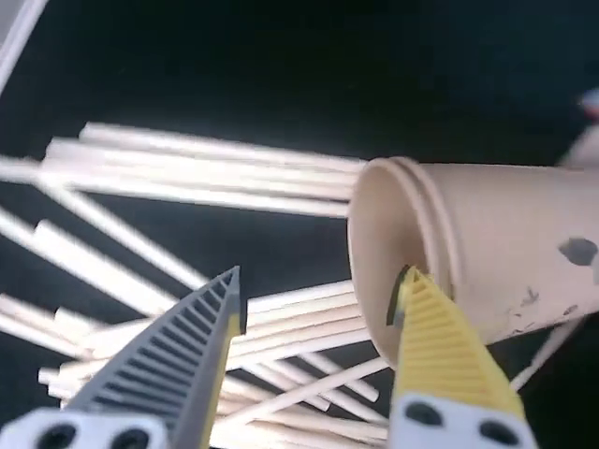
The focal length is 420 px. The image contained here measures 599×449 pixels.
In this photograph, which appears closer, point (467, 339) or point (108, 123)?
point (467, 339)

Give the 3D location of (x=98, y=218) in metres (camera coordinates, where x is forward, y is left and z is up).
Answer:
(0.196, 0.092, 0.003)

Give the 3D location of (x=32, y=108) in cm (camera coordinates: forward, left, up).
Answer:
(18.8, 11.8, 5.2)

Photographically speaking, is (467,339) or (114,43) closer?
(467,339)

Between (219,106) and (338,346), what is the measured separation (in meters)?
0.12

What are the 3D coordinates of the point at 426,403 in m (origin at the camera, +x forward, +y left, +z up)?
(0.079, -0.024, -0.033)

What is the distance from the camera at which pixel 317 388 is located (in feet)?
0.68

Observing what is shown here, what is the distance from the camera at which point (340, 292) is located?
0.643 feet

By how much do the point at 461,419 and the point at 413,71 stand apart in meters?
0.15

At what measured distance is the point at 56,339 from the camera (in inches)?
8.12

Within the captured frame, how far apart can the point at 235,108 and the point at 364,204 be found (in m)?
0.07

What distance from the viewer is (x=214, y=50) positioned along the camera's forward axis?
181 mm

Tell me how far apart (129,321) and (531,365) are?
195mm

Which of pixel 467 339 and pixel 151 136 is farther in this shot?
pixel 151 136

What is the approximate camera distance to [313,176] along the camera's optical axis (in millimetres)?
188

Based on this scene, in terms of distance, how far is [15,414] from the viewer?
219mm

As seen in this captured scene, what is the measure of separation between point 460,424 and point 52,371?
20.8 cm

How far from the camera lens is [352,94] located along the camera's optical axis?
7.17 inches

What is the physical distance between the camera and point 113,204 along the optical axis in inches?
7.64

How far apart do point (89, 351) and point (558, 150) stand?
235mm

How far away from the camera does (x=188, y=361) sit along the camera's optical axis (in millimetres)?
93
